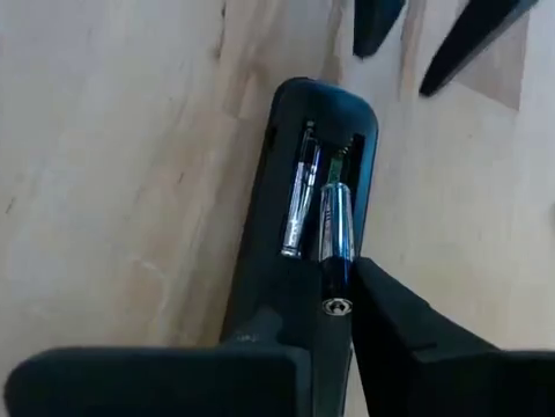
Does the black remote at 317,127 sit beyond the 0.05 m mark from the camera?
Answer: Yes
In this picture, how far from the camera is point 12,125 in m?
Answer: About 0.111 m
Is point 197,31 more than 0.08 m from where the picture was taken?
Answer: Yes
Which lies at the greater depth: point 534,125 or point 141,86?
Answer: Point 534,125
